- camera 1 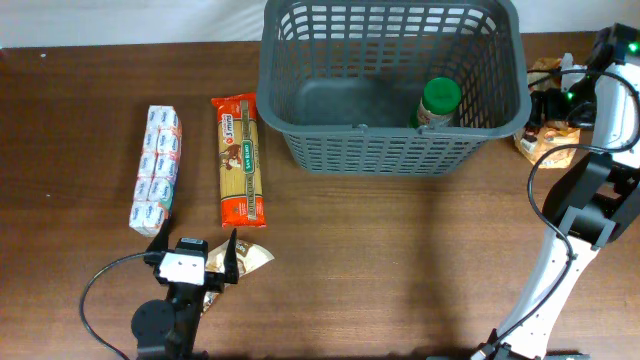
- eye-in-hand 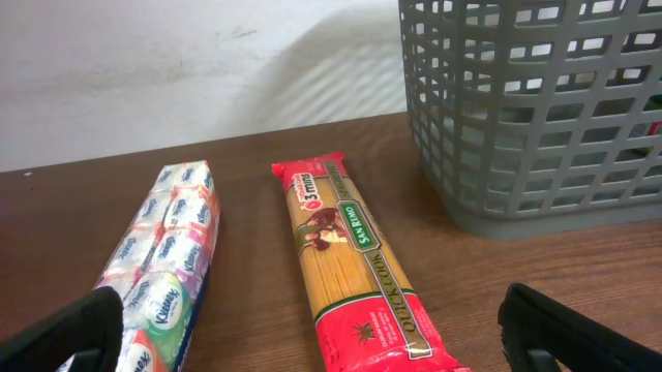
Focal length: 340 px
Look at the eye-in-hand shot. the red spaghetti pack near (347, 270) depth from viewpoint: 28.4 cm.
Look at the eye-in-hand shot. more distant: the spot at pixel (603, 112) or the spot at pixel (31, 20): The spot at pixel (31, 20).
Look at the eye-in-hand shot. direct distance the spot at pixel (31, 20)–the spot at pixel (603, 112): 70.3 cm.
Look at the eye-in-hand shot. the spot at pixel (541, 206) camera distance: 30.5 cm.
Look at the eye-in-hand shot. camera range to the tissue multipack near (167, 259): 27.0 cm.
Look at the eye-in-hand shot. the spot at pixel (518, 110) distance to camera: 25.2 cm.
